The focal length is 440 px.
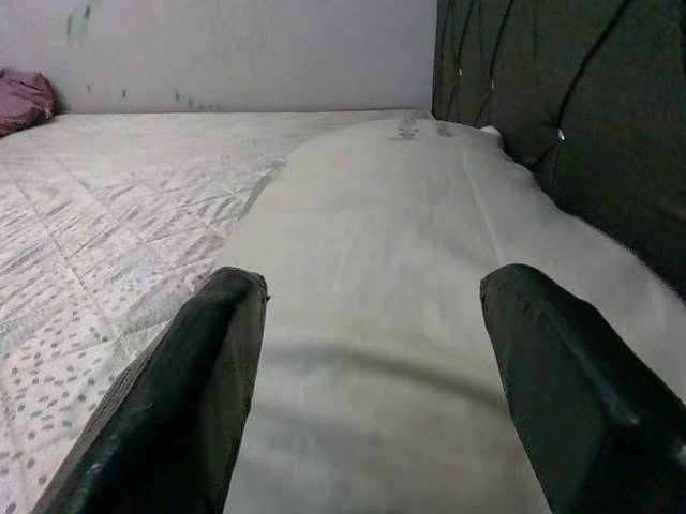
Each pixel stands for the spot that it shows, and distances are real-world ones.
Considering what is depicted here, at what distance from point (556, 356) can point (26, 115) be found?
1572mm

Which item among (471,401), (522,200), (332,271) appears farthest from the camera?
(522,200)

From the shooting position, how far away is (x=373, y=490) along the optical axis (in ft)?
0.609

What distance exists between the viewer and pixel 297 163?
417mm

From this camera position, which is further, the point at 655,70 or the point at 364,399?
the point at 655,70

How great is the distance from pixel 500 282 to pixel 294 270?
176 millimetres

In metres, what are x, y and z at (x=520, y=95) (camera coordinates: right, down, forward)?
(0.215, -0.191, 0.530)

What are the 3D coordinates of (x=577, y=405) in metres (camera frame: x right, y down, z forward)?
(0.035, 0.023, 0.066)

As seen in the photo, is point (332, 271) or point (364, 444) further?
point (332, 271)

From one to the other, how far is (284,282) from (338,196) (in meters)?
0.103

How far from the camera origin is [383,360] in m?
0.197

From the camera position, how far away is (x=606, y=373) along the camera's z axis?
62mm

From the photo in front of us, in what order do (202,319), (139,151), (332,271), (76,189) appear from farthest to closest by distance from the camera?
(139,151)
(76,189)
(332,271)
(202,319)

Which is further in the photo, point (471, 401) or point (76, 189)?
point (76, 189)

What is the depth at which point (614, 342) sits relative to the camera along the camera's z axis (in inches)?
2.65

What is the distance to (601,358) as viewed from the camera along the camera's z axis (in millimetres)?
64

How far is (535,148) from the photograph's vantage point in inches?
18.94

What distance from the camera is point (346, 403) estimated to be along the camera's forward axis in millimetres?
195

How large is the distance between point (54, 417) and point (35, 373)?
66 millimetres

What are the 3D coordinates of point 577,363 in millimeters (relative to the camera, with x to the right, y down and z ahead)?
(35, 17, 66)

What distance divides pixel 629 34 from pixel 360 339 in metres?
0.296

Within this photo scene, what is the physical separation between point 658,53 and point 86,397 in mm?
492

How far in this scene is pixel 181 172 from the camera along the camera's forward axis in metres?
0.870
